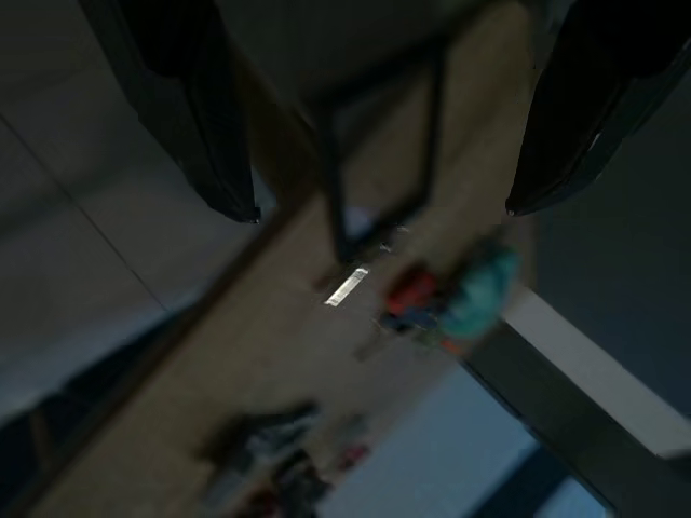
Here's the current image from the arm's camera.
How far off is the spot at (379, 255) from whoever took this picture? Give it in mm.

277 mm

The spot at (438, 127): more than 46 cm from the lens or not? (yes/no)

No

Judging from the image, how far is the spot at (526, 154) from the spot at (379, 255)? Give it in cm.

18.0 cm

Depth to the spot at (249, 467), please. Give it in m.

0.344 m

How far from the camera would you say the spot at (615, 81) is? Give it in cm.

6.9 cm

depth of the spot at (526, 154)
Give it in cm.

9.9 cm

